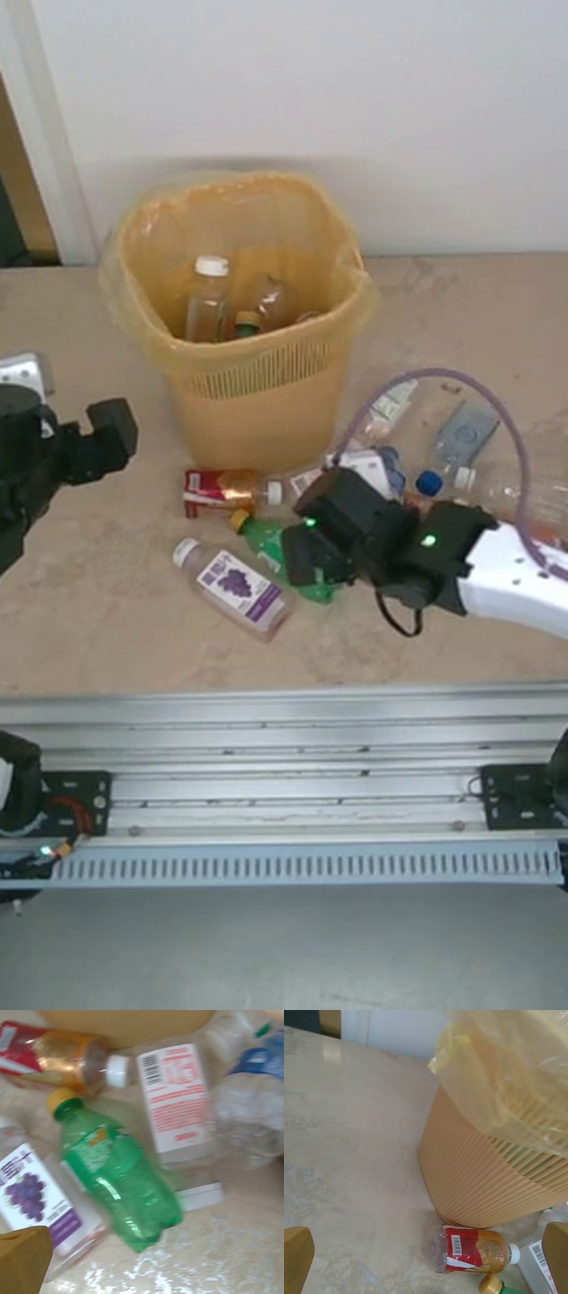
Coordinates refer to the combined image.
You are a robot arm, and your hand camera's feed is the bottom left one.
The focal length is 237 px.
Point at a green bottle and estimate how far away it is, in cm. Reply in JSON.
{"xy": [119, 1184], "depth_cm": 18.1}
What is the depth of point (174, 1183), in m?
0.211
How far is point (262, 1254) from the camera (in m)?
0.212
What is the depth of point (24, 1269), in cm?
7.9
